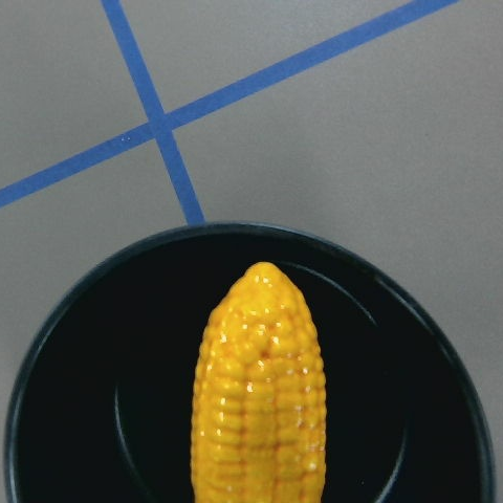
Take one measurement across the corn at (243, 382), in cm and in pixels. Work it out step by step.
Actual size: about 4.0 cm
Edges: (194, 382), (325, 382)
Size in the image = 325 - 194 = 131 px
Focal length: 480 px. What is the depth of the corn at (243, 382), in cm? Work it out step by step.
Depth = focal length * actual size / size in the image = 480 * 4.0 / 131 = 14.7 cm
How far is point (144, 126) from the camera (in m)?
0.270
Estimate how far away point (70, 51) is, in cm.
28.0
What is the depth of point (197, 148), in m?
0.264
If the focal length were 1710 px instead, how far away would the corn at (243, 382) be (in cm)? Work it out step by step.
Depth = focal length * actual size / size in the image = 1710 * 4.0 / 131 = 52.2 cm
